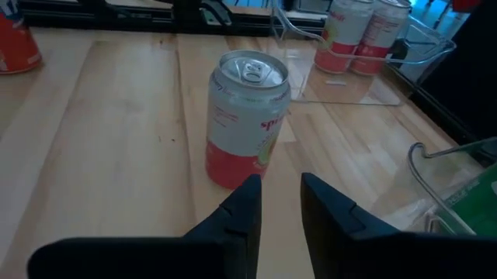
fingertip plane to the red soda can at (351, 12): 32.3cm
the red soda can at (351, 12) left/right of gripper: right
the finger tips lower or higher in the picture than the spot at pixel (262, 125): lower
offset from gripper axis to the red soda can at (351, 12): right: 13.8cm; up: 10.5cm
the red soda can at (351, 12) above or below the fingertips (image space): above
